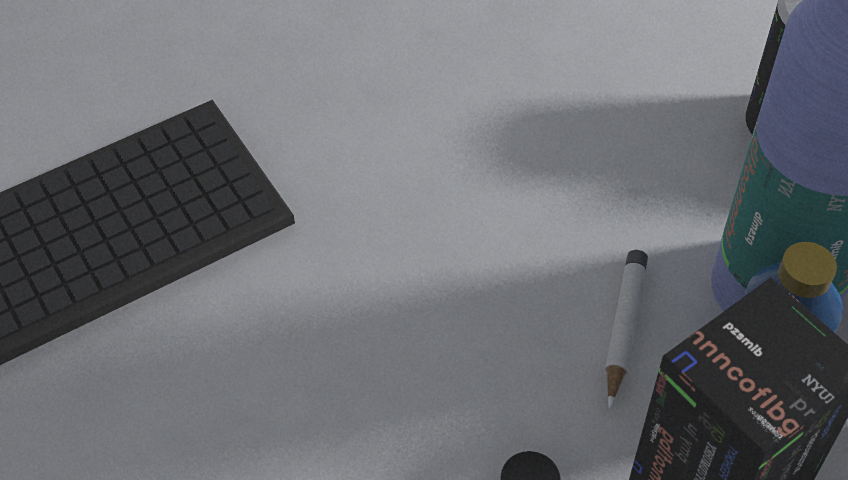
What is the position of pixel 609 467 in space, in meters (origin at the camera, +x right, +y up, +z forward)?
(0.115, -0.142, 0.789)

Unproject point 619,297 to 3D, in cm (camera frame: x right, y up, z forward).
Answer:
(13.2, -3.9, 85.3)

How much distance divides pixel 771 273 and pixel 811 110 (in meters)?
0.109

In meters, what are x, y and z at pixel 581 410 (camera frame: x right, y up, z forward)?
(0.101, -0.109, 0.812)

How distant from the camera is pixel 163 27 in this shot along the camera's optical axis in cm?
102.3

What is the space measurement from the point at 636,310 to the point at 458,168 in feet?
0.580

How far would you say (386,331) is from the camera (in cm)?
84.9

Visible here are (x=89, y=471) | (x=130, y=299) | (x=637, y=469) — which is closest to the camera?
(x=637, y=469)

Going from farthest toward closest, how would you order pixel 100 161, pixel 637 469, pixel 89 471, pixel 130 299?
pixel 100 161
pixel 130 299
pixel 89 471
pixel 637 469

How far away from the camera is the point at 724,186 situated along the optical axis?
0.920 m

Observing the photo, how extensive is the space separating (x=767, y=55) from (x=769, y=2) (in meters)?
0.163

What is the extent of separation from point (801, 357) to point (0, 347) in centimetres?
51.3

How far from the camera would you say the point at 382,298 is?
0.865 meters

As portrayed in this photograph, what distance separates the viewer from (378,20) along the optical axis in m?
1.025

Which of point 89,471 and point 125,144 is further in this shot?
point 125,144

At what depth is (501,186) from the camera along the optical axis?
3.025 feet

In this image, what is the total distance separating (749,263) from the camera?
80.0 centimetres

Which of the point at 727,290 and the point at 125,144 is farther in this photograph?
the point at 125,144

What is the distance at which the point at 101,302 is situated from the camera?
84.9 cm

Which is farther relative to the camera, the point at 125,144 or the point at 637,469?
the point at 125,144

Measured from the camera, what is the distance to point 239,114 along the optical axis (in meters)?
0.966

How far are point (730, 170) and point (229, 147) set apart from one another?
0.367m

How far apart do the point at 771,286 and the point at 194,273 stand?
423 millimetres
